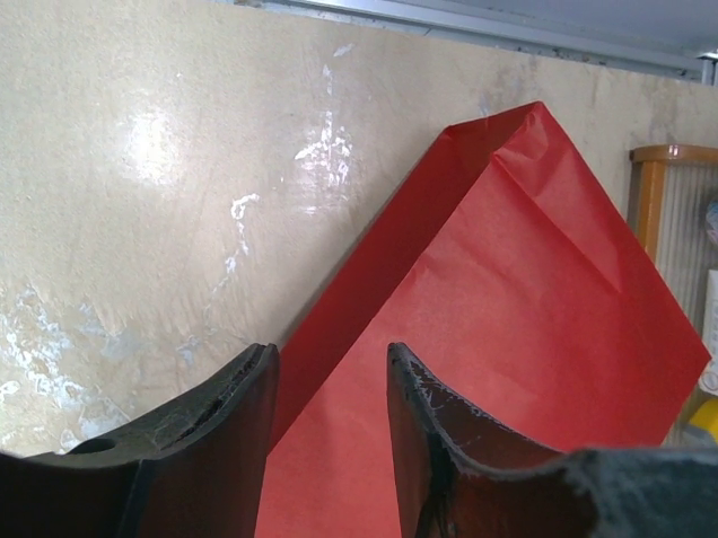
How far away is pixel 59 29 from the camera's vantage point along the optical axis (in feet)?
0.757

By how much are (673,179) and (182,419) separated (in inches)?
18.00

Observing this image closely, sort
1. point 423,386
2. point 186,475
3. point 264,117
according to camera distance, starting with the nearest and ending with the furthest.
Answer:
point 186,475, point 423,386, point 264,117

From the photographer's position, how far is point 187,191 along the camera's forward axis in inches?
10.36

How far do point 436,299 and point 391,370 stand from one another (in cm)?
10.2

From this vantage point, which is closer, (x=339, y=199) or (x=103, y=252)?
(x=103, y=252)

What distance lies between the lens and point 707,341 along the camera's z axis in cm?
43.2

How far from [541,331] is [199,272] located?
18.8cm

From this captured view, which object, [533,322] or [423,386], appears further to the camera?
[533,322]

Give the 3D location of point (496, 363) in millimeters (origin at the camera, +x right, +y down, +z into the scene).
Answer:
(69, 48, 245)

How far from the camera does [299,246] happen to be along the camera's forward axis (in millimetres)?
292

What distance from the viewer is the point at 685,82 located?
1.361 ft

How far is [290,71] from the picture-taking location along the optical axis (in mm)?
278

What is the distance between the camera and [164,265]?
0.263 m

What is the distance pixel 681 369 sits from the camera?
1.057 feet

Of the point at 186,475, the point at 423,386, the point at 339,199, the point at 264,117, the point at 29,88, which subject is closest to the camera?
the point at 186,475

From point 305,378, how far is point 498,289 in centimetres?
10.5

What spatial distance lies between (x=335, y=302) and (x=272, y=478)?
9.6 cm

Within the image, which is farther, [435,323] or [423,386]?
[435,323]

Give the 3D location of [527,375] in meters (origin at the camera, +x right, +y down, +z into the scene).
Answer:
(0.088, 0.055, 0.253)

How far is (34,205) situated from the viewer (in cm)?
23.5

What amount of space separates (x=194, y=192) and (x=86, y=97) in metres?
0.068

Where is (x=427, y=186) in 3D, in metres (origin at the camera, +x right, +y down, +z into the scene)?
(0.039, -0.047, 0.281)
